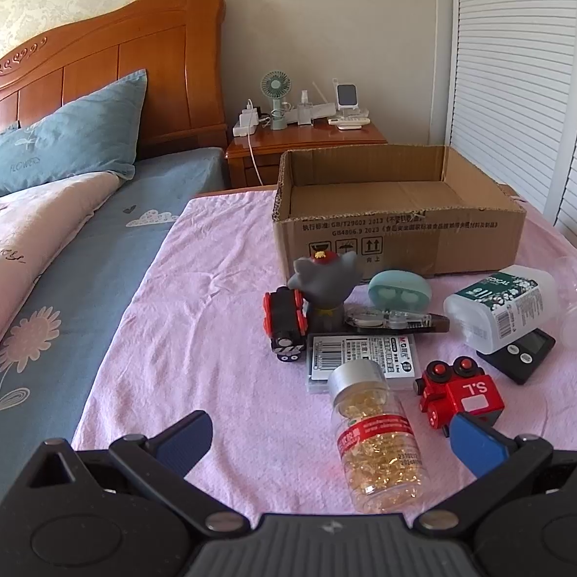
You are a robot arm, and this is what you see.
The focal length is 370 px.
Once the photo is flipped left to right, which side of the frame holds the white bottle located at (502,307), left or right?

left

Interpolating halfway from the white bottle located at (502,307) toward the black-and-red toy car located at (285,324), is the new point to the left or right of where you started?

left

